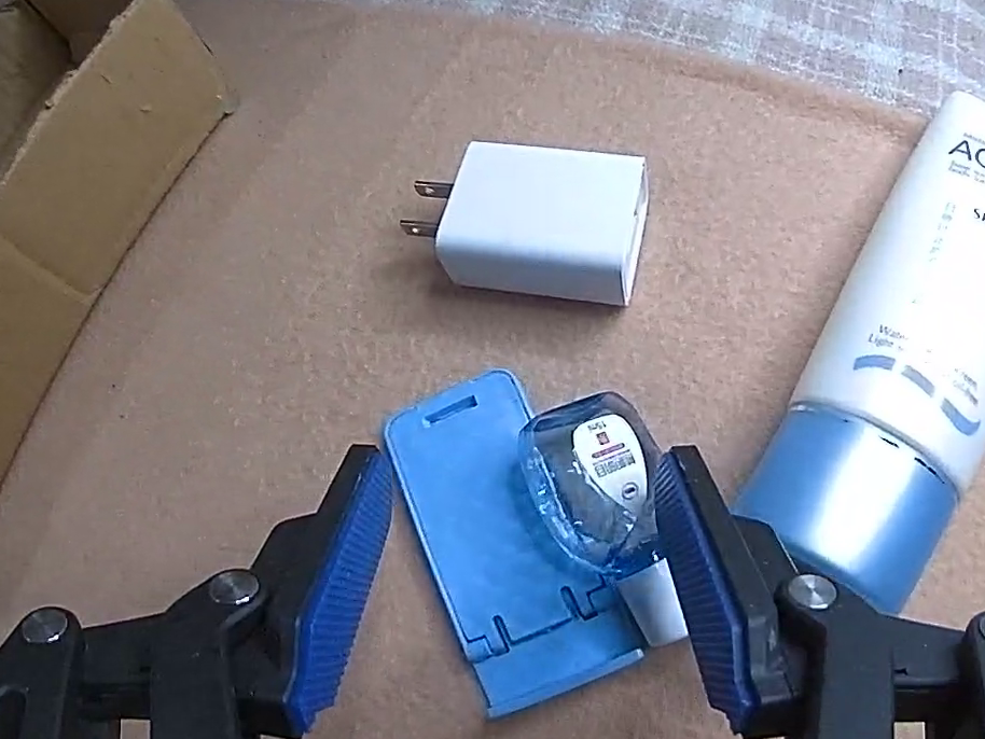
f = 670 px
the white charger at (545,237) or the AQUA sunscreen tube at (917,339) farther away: white charger
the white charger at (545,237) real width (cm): 5.0
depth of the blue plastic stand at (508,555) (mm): 140
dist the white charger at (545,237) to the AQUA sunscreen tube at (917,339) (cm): 8.7
